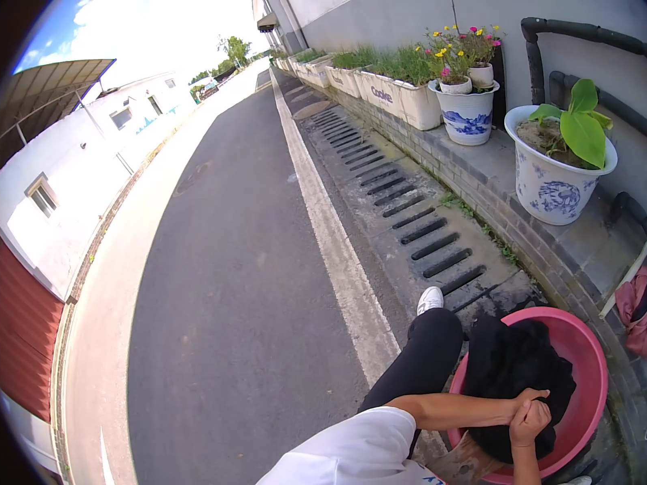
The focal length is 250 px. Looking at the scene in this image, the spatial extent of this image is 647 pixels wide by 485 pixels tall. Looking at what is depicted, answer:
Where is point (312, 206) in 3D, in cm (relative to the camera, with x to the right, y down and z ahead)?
(-6.7, -21.1, 144.6)

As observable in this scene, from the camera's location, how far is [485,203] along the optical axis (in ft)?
2.76

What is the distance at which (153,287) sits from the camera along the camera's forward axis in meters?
1.66

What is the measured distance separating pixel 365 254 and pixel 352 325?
12.97 inches

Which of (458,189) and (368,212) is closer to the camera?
(458,189)

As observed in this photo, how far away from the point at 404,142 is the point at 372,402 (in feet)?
4.53

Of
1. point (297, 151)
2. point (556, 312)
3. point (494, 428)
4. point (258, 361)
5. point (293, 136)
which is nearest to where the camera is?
point (494, 428)

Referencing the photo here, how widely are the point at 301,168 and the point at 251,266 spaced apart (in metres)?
0.85

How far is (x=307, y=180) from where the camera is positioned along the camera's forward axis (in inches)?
65.13

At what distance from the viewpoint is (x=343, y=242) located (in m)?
1.18

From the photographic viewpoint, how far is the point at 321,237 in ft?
4.12

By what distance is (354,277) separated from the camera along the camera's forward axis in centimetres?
102.8

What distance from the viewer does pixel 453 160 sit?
36.74 inches

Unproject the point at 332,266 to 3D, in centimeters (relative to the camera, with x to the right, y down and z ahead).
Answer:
(4.1, 10.9, 112.0)

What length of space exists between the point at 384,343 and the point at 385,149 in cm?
124.6

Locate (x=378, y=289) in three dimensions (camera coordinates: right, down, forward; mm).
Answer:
(216, 189, 954)

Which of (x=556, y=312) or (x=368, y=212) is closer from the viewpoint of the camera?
(x=556, y=312)

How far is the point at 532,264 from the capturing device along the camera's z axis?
2.166ft

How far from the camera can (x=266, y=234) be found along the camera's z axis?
1459mm

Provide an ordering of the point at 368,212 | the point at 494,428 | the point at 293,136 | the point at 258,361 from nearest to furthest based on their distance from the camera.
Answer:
the point at 494,428 < the point at 258,361 < the point at 368,212 < the point at 293,136

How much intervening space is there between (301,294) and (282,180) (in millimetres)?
1031

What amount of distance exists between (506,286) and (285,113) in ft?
10.33
